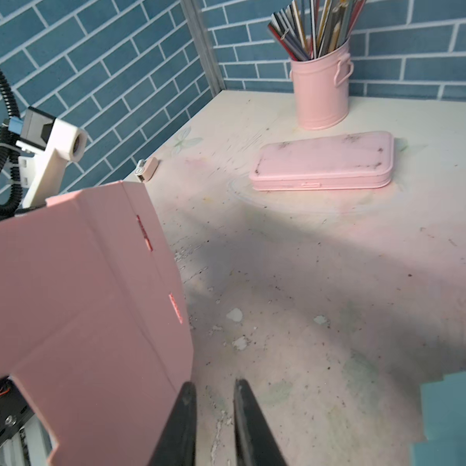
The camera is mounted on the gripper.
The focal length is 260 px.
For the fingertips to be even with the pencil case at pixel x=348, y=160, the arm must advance 0.32 m.
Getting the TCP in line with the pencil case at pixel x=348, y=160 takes 0.20 m right and 0.02 m up.
